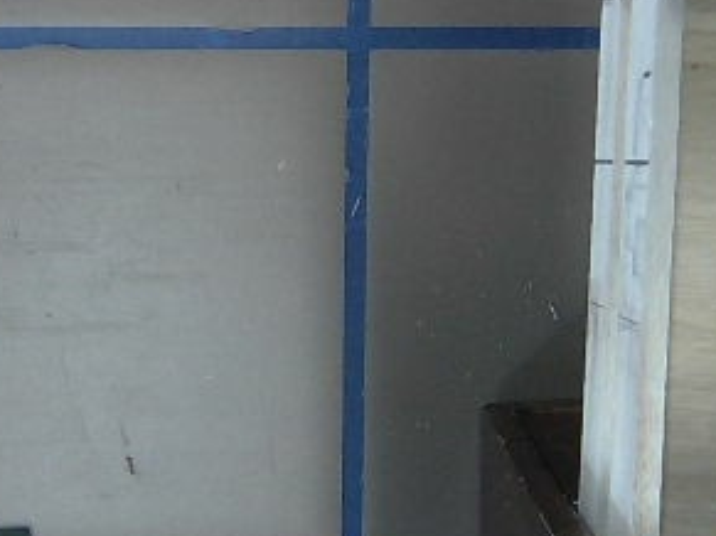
Query: In three-dimensional space, how far apart are the spot at pixel x=392, y=220 and the spot at pixel x=650, y=202? Report lengths in cm. Just the number.
Result: 17.9
Query: In terms of depth, which comes first from the camera: the spot at pixel x=677, y=87 or the spot at pixel x=572, y=281?
Result: spot at pixel x=677, y=87
Query: Can you tell how far the spot at pixel x=650, y=202 is from the camera? Report lengths in cm. Just the number.
Result: 34.3
